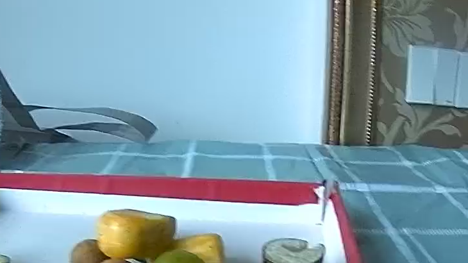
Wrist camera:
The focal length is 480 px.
the yellow fruit chunk at column 132, row 235 aperture needed (cm)	2.8
the tray camera distance (cm)	38.2
length of the yellow fruit chunk at column 132, row 235 (cm)	4.5
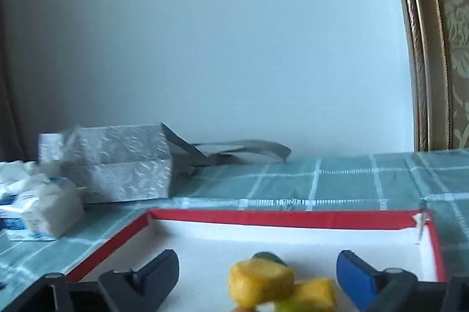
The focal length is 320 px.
the yellow fruit chunk at column 258, row 281 camera distance (cm)	20.1
